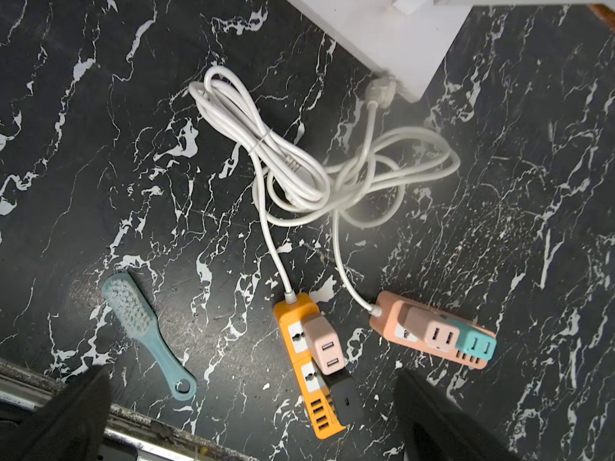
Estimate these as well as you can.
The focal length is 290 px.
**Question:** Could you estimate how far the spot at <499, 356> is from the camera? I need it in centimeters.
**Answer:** 48.5 centimeters

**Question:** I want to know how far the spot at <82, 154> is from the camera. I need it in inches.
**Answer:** 10.6 inches

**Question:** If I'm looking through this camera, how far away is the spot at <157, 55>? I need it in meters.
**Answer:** 0.284 meters

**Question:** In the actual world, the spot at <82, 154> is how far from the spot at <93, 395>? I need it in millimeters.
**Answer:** 287 millimeters

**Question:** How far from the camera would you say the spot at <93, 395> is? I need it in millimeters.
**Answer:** 78 millimeters

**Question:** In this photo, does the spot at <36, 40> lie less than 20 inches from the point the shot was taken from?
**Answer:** yep

